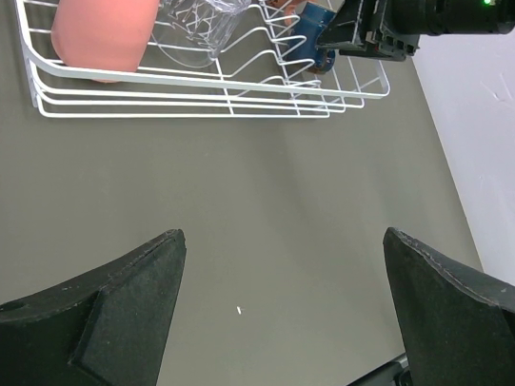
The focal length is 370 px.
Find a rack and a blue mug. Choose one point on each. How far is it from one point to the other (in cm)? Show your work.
Rack: pixel (264, 85), depth ≈ 43.2 cm
Blue mug: pixel (315, 17), depth ≈ 46.6 cm
Offset in the image plane ≈ 11.5 cm
Depth offset = 46.6 - 43.2 = 3.4 cm
Total distance = sqrt(offset in the image plane^2 + depth offset^2) = sqrt(11.5^2 + 3.4^2) = 12.0 cm
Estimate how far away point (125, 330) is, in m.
0.10
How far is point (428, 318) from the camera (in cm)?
10.1
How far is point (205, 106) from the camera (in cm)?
43.1
